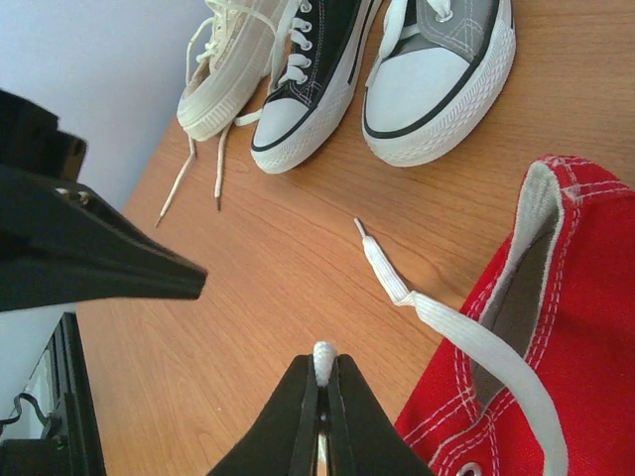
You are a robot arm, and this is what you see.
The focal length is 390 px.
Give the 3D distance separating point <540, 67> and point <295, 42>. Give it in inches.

7.3 in.

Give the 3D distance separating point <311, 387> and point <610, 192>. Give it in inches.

4.1 in.

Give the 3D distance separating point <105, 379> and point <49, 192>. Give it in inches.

15.9 in.

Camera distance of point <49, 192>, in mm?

131 mm.

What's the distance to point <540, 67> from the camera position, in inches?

8.2 in.

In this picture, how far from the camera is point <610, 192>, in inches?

4.4 in.

